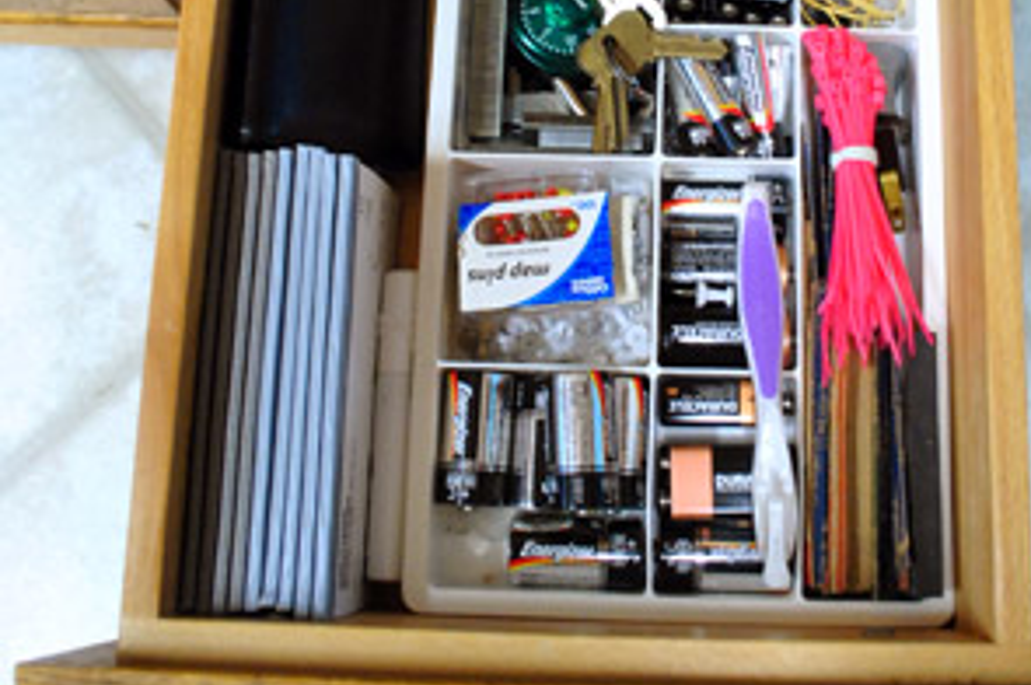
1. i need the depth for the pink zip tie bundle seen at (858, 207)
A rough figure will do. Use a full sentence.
The distance from the camera to the pink zip tie bundle seen at (858, 207) comes out to 77 centimeters.
